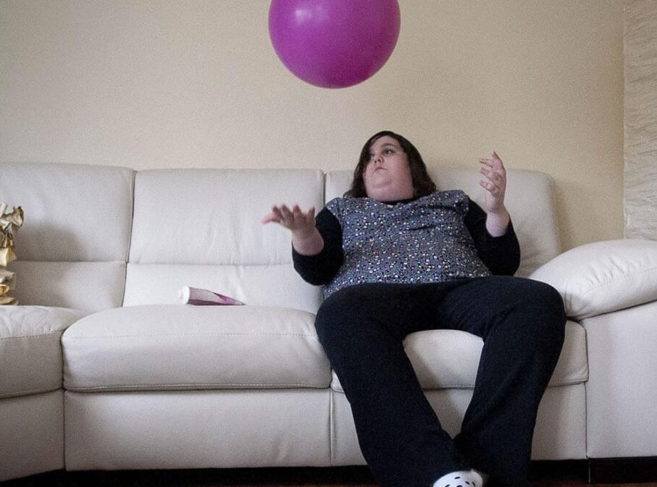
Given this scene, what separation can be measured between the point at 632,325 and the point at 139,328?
1168 mm

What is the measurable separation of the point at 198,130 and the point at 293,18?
2.86 feet

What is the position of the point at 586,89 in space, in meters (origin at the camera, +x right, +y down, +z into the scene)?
(0.98, -0.58, 2.61)

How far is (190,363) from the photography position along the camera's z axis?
1546 mm

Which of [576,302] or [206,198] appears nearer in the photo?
[576,302]

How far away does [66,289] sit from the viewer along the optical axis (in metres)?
2.08

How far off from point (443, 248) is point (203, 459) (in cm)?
83

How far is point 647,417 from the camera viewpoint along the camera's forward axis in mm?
1623

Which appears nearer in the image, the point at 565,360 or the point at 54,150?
the point at 565,360

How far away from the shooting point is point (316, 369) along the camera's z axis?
1.58 meters

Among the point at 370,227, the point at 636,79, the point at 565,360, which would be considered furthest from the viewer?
the point at 636,79

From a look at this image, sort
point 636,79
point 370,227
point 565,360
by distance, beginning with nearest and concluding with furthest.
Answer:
point 565,360, point 370,227, point 636,79

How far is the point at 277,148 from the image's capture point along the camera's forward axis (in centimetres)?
253

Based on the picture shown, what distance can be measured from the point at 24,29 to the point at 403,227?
1.61m

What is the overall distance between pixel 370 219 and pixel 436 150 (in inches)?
28.3

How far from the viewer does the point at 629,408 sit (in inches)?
63.7

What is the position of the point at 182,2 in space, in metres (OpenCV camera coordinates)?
(-0.54, -0.89, 2.52)

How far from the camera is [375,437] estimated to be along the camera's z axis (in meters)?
1.35

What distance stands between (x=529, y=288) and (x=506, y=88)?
4.06ft

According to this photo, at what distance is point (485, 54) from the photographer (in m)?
2.59

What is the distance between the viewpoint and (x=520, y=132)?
2584 millimetres

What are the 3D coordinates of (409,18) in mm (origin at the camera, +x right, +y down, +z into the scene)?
(304, -844, 2583)

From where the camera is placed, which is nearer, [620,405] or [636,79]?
[620,405]
